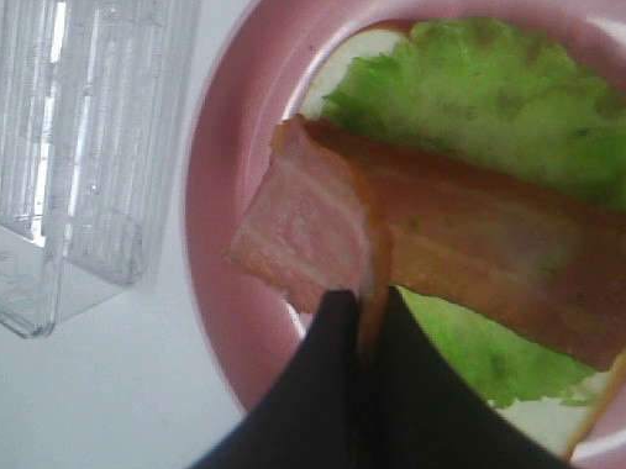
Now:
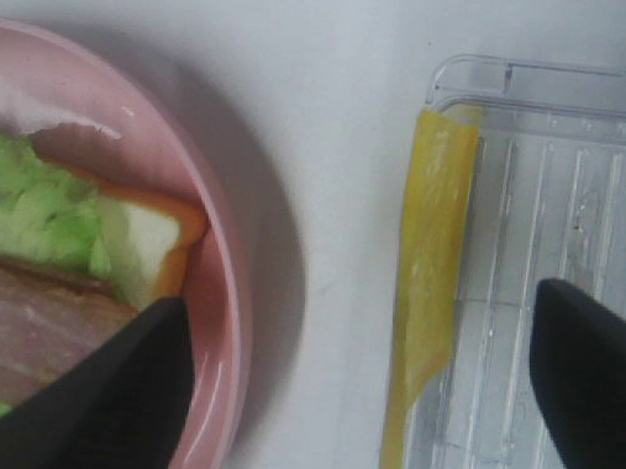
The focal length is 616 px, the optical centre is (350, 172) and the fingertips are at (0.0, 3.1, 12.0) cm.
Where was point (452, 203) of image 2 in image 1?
out of view
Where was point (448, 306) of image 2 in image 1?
out of view
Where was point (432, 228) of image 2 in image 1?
out of view
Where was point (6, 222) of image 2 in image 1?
[504, 132]
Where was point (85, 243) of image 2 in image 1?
[619, 171]
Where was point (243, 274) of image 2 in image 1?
out of view
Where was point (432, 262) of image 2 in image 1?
out of view
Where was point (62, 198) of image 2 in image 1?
[589, 111]
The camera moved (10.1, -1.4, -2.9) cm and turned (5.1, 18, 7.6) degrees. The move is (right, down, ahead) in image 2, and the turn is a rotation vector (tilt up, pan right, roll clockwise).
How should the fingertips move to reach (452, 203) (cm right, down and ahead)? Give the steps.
Match in image 1: out of view, so can't triangulate
Depth by eye ≈ 17.9 cm
Right of the camera = (x - centre x) * depth / focal length = (452 - 350) * 17.9 / 616 = 3.0 cm
Down from the camera = (y - centre y) * depth / focal length = (203 - 172) * 17.9 / 616 = 0.9 cm
Offset = (right, down, depth) - fingertips = (3.0, 0.9, 17.9) - (0.0, 3.1, 12.0) = (3.0, -2.2, 5.9) cm
Between the fingers? no
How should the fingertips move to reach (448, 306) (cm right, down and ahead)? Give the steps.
Match in image 1: out of view, so can't triangulate
Depth by eye ≈ 19.5 cm
Right of the camera = (x - centre x) * depth / focal length = (448 - 350) * 19.5 / 616 = 3.1 cm
Down from the camera = (y - centre y) * depth / focal length = (306 - 172) * 19.5 / 616 = 4.2 cm
Offset = (right, down, depth) - fingertips = (3.1, 4.2, 19.5) - (0.0, 3.1, 12.0) = (3.1, 1.1, 7.5) cm
Between the fingers? no
